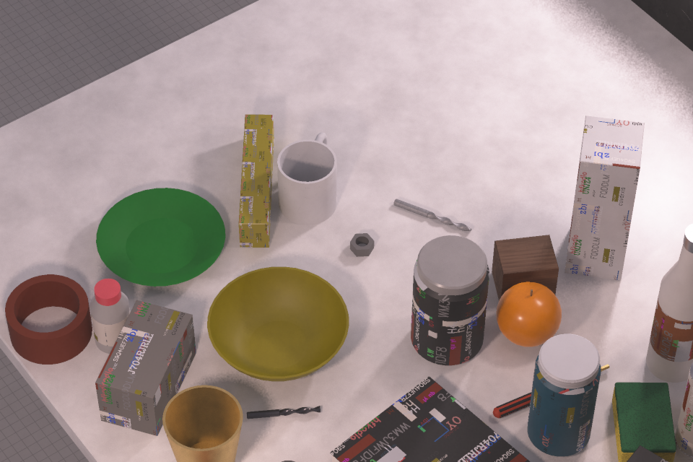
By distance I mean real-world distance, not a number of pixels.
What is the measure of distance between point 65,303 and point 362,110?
0.484 m

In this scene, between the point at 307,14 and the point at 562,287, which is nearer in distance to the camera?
the point at 562,287

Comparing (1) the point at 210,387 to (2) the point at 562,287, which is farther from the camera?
(2) the point at 562,287

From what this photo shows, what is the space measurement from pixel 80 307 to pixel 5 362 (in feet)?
3.245

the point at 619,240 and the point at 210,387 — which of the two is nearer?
the point at 210,387

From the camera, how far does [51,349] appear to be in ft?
7.581

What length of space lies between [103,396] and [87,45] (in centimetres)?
161.9

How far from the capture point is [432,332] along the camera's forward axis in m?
2.286

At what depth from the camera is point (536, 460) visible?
2.247 m

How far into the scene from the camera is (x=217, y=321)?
233.1 cm

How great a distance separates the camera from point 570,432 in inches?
86.92

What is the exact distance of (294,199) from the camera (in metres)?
2.441

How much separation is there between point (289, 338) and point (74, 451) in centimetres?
91.4

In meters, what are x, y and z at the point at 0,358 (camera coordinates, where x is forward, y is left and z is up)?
(3.280, 0.567, -0.209)

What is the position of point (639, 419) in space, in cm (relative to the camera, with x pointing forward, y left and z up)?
(224.1, -32.8, -21.1)

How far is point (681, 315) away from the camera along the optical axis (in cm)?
222.3

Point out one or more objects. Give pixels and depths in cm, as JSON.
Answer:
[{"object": "jar", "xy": [449, 300], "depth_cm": 223.4}, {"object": "block", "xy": [524, 263], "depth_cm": 235.6}]

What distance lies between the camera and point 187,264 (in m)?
2.424
